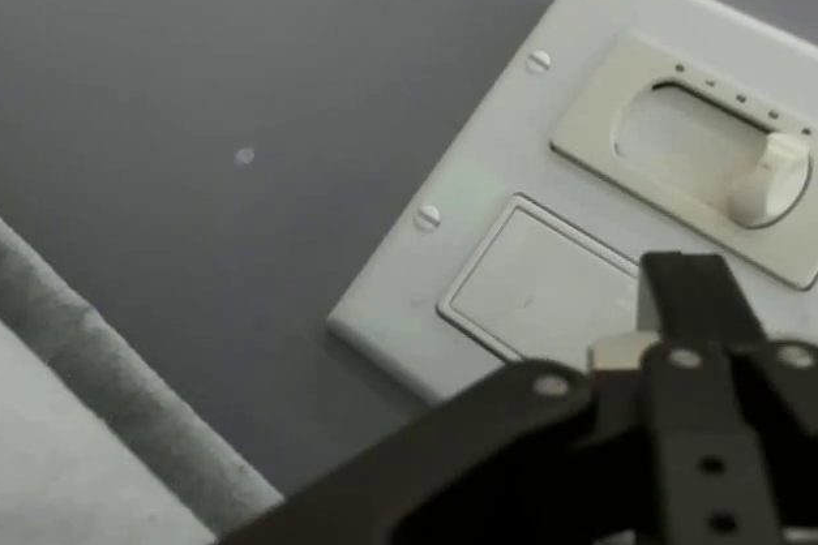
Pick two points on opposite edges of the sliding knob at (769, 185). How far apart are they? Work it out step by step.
Physical size ~ 2.2 cm
Edges: (740, 226), (802, 140)
Size in the image = sqrt((802 - 740)**2 + (226 - 140)**2) = 106 px
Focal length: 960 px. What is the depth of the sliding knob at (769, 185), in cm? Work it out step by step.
Depth = focal length * physical size / size in the image = 960 * 2.2 / 106 = 19.9 cm
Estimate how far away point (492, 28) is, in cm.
23.9
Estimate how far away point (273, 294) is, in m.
0.232
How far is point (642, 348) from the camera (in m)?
0.138
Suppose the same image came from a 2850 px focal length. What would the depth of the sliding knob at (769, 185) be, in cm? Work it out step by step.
Depth = focal length * physical size / size in the image = 2850 * 2.2 / 106 = 59.2 cm
